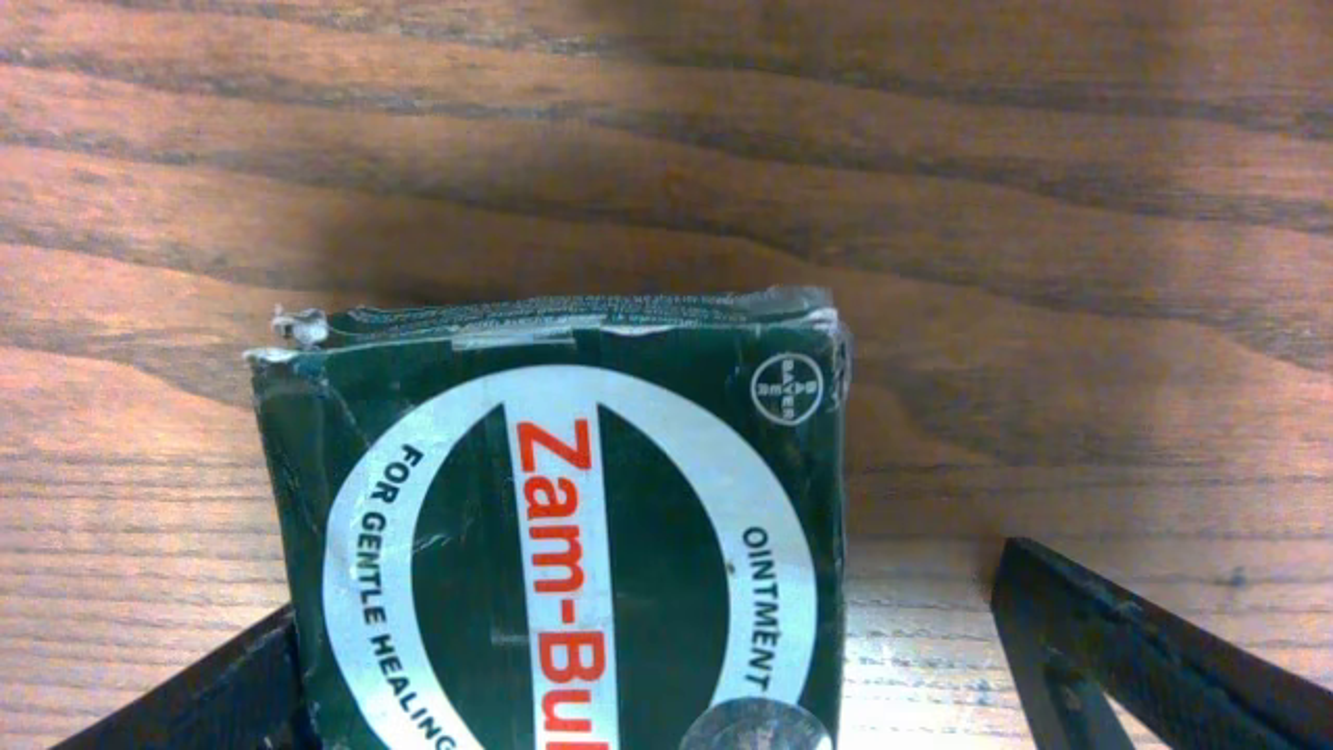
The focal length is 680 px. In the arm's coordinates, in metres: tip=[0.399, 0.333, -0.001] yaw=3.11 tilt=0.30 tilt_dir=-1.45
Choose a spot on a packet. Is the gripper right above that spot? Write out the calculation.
Packet: pixel (557, 459)
Where the gripper would land: (659, 620)
Offset right in the image: about -0.009 m
Offset up in the image: about 0.029 m
Image right, in the arm's axes = (cos(yaw), sin(yaw)) = (cos(3.11), sin(3.11)) = (-1.000, 0.032)
Image up, in the arm's axes = (-sin(yaw), cos(yaw)) = (-0.032, -1.000)
Move = offset right * image right + offset up * image up = -0.009 * (-1.000, 0.032) + 0.029 * (-0.032, -1.000) = (0.008, -0.029) m
Goal = tip + move = (0.399, 0.333) + (0.008, -0.029) = (0.407, 0.304) m
Length of the move = sqrt(0.008^2 + (-0.029)^2) = 0.030 m
Lined up (within 0.02 m)? 0.030 >= 0.02, so no
